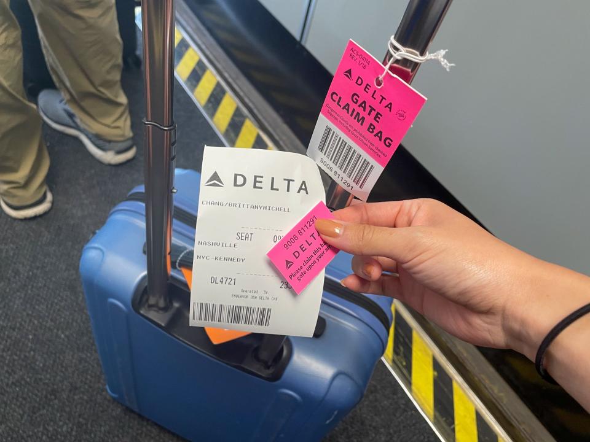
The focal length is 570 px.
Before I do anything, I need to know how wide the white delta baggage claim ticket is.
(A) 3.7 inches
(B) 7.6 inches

(A) 3.7 inches

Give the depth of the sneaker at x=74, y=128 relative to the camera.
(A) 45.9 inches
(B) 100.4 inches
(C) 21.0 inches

(A) 45.9 inches

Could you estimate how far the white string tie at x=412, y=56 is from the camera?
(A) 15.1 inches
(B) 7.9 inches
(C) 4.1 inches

(A) 15.1 inches

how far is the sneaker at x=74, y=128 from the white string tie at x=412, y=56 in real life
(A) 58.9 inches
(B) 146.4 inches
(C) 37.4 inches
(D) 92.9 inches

(C) 37.4 inches

